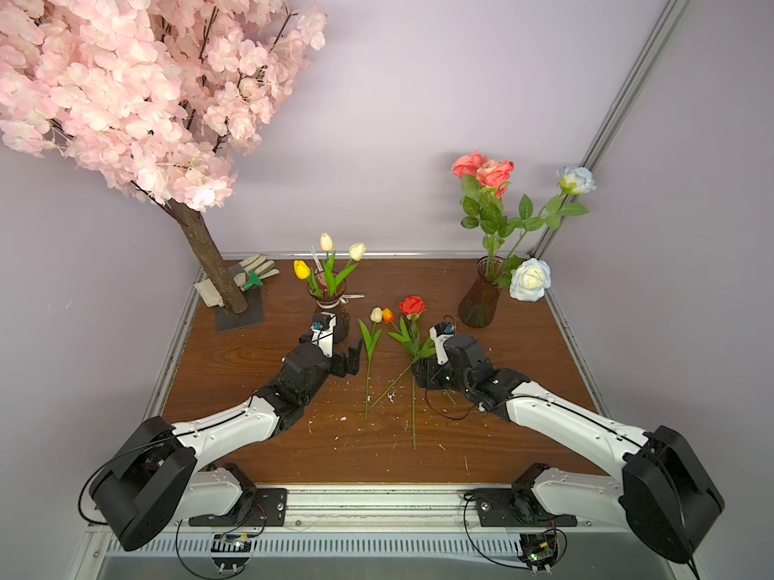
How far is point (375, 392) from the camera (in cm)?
91.2
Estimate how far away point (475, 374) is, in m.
0.65
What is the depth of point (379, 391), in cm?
91.3
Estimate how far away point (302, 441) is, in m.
0.85
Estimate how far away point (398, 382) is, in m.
0.93
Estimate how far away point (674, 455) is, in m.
0.42
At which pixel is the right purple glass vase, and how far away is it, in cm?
(477, 306), 97.8 cm
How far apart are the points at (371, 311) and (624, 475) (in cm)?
70.8
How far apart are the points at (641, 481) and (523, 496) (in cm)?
30.6
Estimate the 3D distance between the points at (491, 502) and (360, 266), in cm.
59.0
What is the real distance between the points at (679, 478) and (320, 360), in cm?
51.1
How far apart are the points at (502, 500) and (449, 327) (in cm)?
38.5
